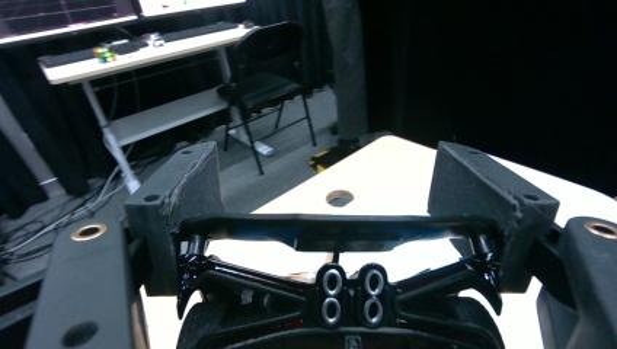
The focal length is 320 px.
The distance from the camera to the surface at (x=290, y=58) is 6.5 ft.
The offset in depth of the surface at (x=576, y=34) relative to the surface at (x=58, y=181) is -3.5 ft.
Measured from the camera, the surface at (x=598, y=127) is 2.6 ft away.
